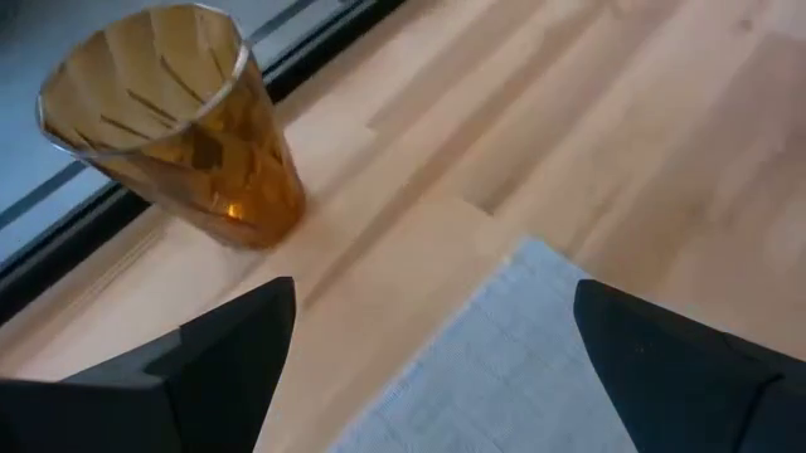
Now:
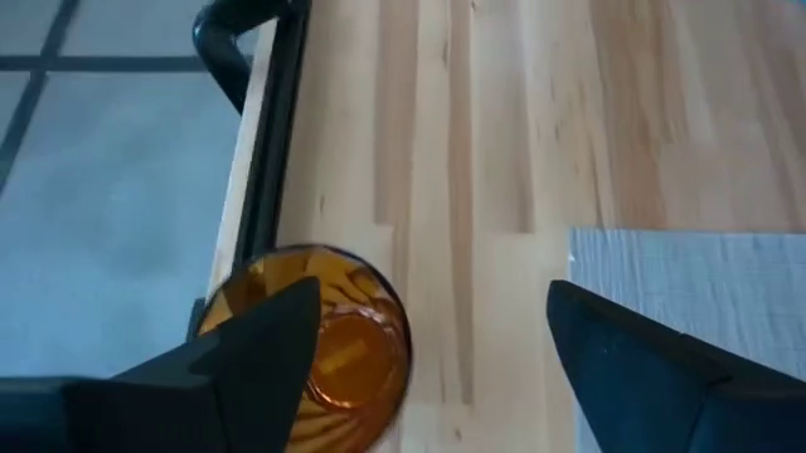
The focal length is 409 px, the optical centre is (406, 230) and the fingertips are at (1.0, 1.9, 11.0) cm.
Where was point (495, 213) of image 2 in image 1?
[472, 179]
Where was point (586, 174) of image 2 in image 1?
[597, 201]
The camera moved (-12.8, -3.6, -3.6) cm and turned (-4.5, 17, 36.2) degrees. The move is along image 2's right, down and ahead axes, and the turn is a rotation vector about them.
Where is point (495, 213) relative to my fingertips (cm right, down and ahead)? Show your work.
Same point in image 1: (472, 179)
Lens distortion: small
With the camera's turn undone = (472, 179) rotated by (4.5, -17, -36.2) degrees = (304, 155)
Shift in x = 304 - 495 = -191 px
Pixels from centre = 304 - 406 = -102 px
Depth = (focal length * move right - pixels from centre * move ahead) / shift = (409 * (-12.8) - (-102) * (-3.6)) / (-191) = (-5235.2 - 367.2) / (-191) = -5602.4 / (-191) = 29.3 cm
Right of the camera = (x - centre x) * depth / focal length = (495 - 406) * 29.3 / 409 = 6.4 cm
Down from the camera = (y - centre y) * depth / focal length = (213 - 230) * 29.3 / 409 = -1.2 cm
Offset = (right, down, depth) - fingertips = (6.4, -1.2, 29.3) - (1.0, 1.9, 11.0) = (5.4, -3.1, 18.3) cm
If I closed now, would that point be between the fingertips? no
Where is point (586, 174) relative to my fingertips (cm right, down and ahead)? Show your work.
Same point in image 1: (597, 201)
Lens distortion: small
With the camera's turn undone = (597, 201) rotated by (4.5, -17, -36.2) degrees = (414, 108)
Shift in x = 414 - 586 = -172 px
Pixels from centre = 414 - 406 = 8 px
Depth = (focal length * move right - pixels from centre * move ahead) / shift = (409 * (-12.8) - 8 * (-3.6)) / (-172) = (-5235.2 - (-28.8)) / (-172) = -5206.4 / (-172) = 30.3 cm
Right of the camera = (x - centre x) * depth / focal length = (586 - 406) * 30.3 / 409 = 13.3 cm
Down from the camera = (y - centre y) * depth / focal length = (174 - 230) * 30.3 / 409 = -4.1 cm
Offset = (right, down, depth) - fingertips = (13.3, -4.1, 30.3) - (1.0, 1.9, 11.0) = (12.3, -6.0, 19.3) cm
If I closed now, would that point be between the fingertips? no
